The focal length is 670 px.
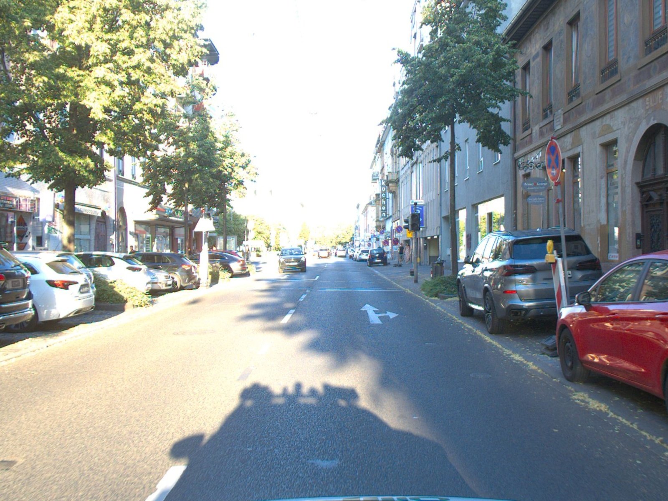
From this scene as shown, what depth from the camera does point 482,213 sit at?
31.9 metres

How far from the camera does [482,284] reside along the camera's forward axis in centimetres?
1134

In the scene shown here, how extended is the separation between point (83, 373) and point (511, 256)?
6.96 meters

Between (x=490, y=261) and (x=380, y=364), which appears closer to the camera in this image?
(x=380, y=364)

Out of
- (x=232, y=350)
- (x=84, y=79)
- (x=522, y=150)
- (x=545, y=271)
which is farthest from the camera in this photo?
(x=522, y=150)

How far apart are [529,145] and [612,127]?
7237mm

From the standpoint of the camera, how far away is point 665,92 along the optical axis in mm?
13952

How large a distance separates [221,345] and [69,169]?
7.94m

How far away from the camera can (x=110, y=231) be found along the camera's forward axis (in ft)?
121

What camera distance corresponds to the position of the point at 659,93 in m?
14.2

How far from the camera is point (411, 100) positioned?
803 inches

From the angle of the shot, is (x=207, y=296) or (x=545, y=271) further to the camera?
(x=207, y=296)

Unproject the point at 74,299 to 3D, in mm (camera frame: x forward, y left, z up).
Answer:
(13457, 5099, -908)

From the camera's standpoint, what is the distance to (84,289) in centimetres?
1393

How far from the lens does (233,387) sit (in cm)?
749

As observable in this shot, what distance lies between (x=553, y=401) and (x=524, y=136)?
1894 centimetres

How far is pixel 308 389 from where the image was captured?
23.8ft

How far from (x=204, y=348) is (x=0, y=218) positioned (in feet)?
65.7

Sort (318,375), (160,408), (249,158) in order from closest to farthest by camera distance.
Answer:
(160,408) < (318,375) < (249,158)

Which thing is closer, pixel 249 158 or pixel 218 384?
pixel 218 384

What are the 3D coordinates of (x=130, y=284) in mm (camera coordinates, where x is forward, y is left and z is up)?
(18803, 5581, -898)

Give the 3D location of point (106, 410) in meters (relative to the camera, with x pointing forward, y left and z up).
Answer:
(6.66, 2.21, -1.48)

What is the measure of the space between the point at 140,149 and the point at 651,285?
741 inches
